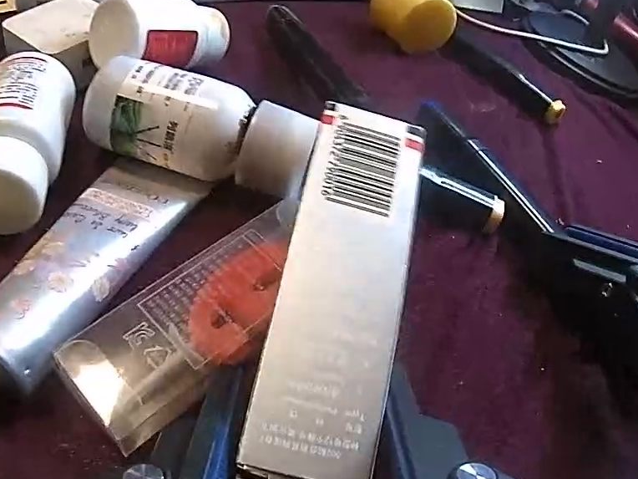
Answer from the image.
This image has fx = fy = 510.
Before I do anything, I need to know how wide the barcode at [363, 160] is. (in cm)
1.6cm
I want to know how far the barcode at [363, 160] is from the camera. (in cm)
12.3cm
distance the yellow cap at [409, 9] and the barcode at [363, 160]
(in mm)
166mm
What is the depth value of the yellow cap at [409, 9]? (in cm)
24.5cm
